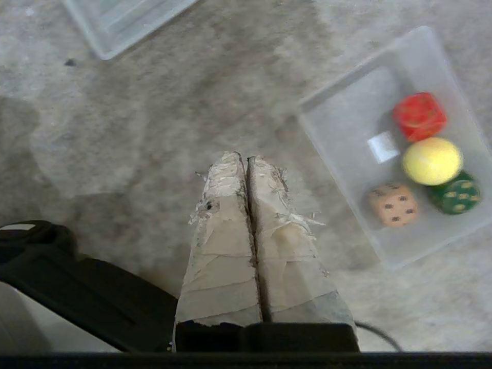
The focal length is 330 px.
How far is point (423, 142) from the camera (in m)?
0.44
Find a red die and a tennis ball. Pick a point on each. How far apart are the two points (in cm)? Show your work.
Red die: pixel (418, 114), depth ≈ 41.9 cm
Tennis ball: pixel (432, 160), depth ≈ 42.9 cm
Offset across the image ≈ 6.3 cm
Depth offset = 42.9 − 41.9 = 1.0 cm
Distance = √(offset across the image² + depth offset²) = √(6.3² + 1.0²) = 6.4 cm
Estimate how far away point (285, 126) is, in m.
0.49
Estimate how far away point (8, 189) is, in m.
0.54
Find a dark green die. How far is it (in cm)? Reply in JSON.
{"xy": [454, 196], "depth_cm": 44.3}
